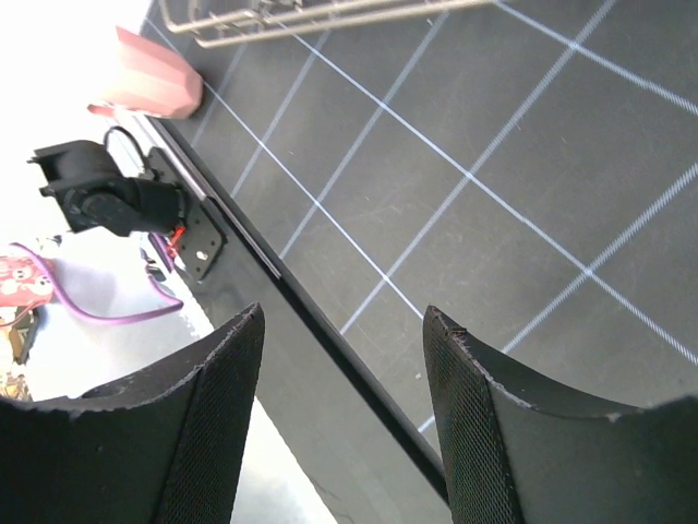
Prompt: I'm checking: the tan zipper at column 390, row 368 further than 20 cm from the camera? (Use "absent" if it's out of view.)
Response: absent

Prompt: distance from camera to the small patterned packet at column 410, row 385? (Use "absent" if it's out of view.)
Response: absent

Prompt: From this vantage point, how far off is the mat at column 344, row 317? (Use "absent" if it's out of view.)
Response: 39.3 cm.

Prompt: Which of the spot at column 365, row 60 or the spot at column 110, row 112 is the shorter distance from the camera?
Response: The spot at column 365, row 60.

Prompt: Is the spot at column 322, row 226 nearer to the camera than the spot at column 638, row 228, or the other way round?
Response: The spot at column 638, row 228.

